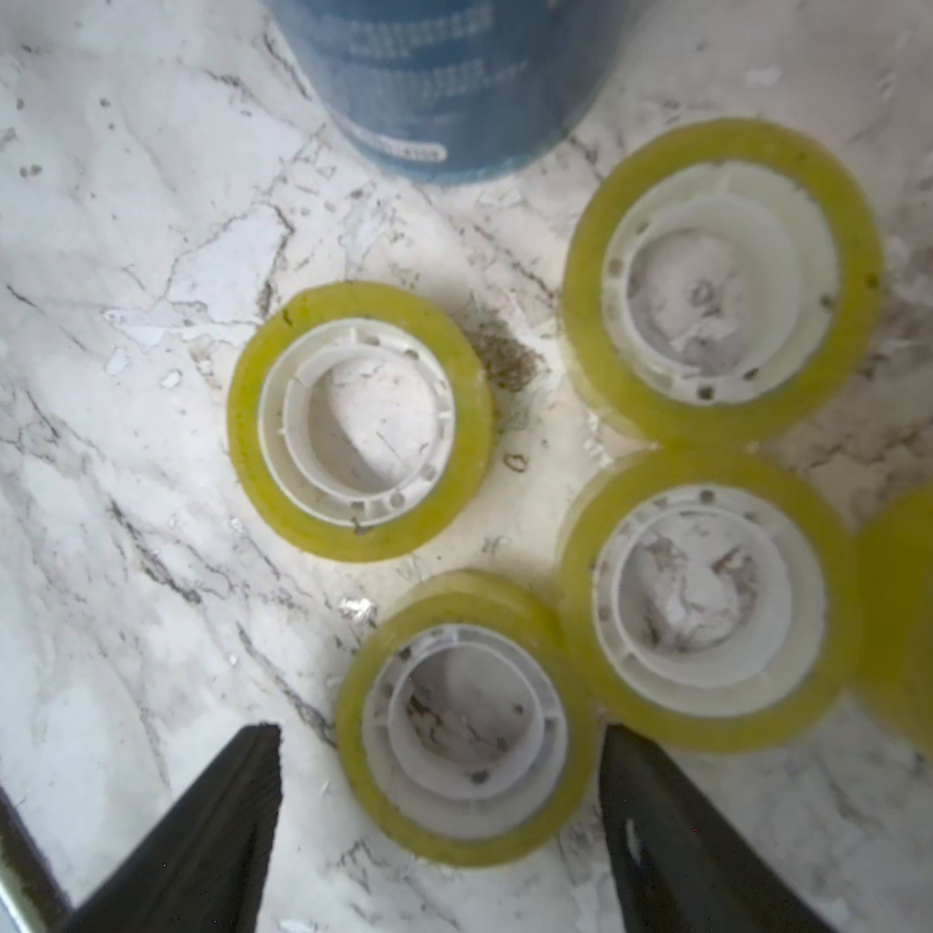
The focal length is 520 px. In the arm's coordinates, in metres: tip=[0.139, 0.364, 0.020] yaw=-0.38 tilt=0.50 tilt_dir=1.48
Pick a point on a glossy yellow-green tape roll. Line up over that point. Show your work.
Glossy yellow-green tape roll: pixel (466, 717)
Spot straight below the gripper: (436, 734)
Offset right in the picture ≈ 0.006 m
Offset up in the picture ≈ 0.002 m
Picture right, in the arm's axes = (cos(yaw), sin(yaw)) = (cos(-0.38), sin(-0.38)) = (0.929, -0.371)
Picture up, in the arm's axes = (-sin(yaw), cos(yaw)) = (0.371, 0.929)
Move = offset right * picture right + offset up * picture up = 0.006 * (0.929, -0.371) + 0.002 * (0.371, 0.929) = (0.006, 0.000) m
Target = tip + move = (0.139, 0.364) + (0.006, 0.000) = (0.145, 0.364) m
Distance to move = sqrt(0.006^2 + 0.000^2) = 0.006 m
Already lined up (within 0.02 m)? 0.006 < 0.02, so yes
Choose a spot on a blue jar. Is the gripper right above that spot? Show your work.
Blue jar: pixel (456, 85)
Spot straight below the gripper: (436, 734)
Offset right in the picture ≈ 0.005 m
Offset up in the picture ≈ 0.102 m
Picture right, in the arm's axes = (cos(yaw), sin(yaw)) = (cos(-0.38), sin(-0.38)) = (0.929, -0.371)
Picture up, in the arm's axes = (-sin(yaw), cos(yaw)) = (0.371, 0.929)
Move = offset right * picture right + offset up * picture up = 0.005 * (0.929, -0.371) + 0.102 * (0.371, 0.929) = (0.042, 0.093) m
Target = tip + move = (0.139, 0.364) + (0.042, 0.093) = (0.181, 0.457) m
Distance to move = sqrt(0.042^2 + 0.093^2) = 0.102 m
Lined up (within 0.02 m)? 0.102 >= 0.02, so no
